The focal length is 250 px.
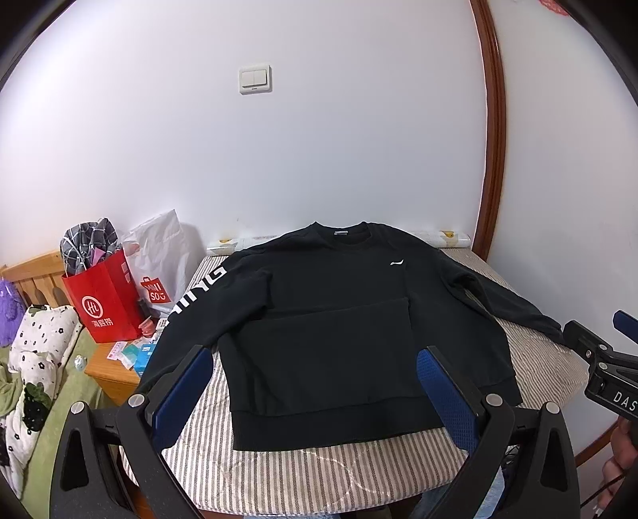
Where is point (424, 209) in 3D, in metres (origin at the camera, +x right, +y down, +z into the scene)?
(0.347, -0.208, 0.753)

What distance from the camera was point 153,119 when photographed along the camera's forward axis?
1.706ft

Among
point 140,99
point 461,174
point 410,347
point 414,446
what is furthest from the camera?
point 461,174

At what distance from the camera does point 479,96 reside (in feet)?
1.863

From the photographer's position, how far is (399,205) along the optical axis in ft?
2.424

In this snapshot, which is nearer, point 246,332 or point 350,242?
point 246,332

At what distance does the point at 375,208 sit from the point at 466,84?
0.575 m

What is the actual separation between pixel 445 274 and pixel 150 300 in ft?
2.779

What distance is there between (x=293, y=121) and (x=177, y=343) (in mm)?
606

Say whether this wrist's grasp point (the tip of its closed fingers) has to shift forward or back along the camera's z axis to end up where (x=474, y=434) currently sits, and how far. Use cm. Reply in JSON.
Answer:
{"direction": "back", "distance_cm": 7.6}

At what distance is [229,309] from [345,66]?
0.697 m

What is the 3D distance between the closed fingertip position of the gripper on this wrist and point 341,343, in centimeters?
27.4

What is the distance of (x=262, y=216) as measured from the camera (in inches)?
28.09

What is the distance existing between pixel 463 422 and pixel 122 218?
37.80 inches

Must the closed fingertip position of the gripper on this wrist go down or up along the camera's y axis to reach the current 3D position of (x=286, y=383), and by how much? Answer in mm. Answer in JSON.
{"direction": "down", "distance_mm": 120}

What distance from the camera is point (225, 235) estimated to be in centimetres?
72.7

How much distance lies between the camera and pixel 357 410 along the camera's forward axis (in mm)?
295

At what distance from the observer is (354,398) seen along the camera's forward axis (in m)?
0.309

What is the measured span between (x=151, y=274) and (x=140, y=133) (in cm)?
44.3

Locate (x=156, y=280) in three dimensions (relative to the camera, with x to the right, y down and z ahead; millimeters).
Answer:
(-471, 22, 613)

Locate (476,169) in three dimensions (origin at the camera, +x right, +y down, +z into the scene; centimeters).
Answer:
(55.2, -36.4, 69.5)

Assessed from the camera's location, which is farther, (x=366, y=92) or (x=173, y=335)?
(x=366, y=92)

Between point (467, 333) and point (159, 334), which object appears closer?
point (467, 333)

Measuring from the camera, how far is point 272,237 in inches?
28.82

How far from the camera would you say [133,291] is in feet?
2.041

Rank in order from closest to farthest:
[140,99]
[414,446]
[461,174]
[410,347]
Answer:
[414,446] < [410,347] < [140,99] < [461,174]

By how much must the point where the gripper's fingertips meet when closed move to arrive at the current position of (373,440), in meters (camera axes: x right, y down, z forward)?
(0.070, 0.179, 0.133)
